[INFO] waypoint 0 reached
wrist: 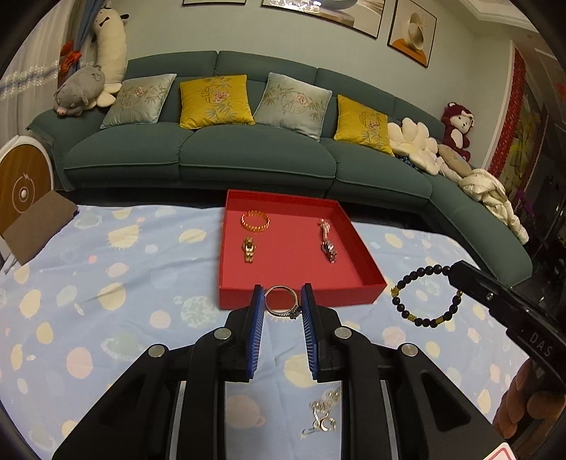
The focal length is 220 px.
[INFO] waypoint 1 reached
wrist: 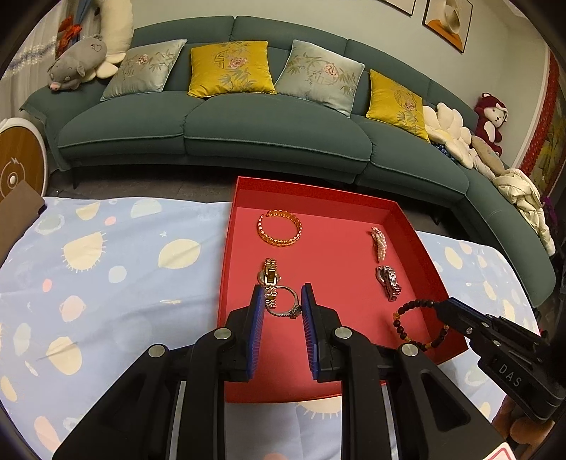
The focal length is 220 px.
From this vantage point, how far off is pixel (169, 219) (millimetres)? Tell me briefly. The distance from the camera to pixel (169, 219) is 250 millimetres.
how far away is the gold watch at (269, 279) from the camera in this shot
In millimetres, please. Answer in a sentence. From the lens, the gold watch at (269, 279) is about 216 millimetres away.
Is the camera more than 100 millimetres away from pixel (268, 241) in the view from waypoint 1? yes
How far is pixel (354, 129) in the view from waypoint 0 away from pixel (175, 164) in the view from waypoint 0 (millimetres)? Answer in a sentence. distance from pixel (354, 129) in the view from waypoint 0 to pixel (175, 164) in the view from waypoint 0 is roughly 1038 millimetres
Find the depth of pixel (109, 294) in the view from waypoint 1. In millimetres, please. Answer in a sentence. Pixel (109, 294) in the view from waypoint 1 has a depth from the camera of 165 millimetres.
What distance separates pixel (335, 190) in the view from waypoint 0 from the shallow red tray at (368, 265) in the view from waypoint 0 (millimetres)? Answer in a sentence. The segment joining pixel (335, 190) in the view from waypoint 0 and the shallow red tray at (368, 265) in the view from waypoint 0 has a length of 733 millimetres.
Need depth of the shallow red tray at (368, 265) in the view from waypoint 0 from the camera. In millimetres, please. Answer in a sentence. Seen from the camera, the shallow red tray at (368, 265) in the view from waypoint 0 lies at a depth of 347 millimetres.
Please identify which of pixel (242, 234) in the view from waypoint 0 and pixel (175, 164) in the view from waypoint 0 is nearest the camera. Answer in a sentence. Between pixel (175, 164) in the view from waypoint 0 and pixel (242, 234) in the view from waypoint 0, the nearer to the camera turns out to be pixel (242, 234) in the view from waypoint 0.
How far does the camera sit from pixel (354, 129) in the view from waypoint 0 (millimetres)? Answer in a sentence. The estimated depth of pixel (354, 129) in the view from waypoint 0 from the camera is 1191 millimetres.
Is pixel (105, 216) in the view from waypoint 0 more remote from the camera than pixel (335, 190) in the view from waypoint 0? no
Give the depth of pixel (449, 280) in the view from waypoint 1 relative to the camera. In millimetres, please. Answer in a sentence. Measured from the camera, pixel (449, 280) in the view from waypoint 1 is 276 millimetres away.
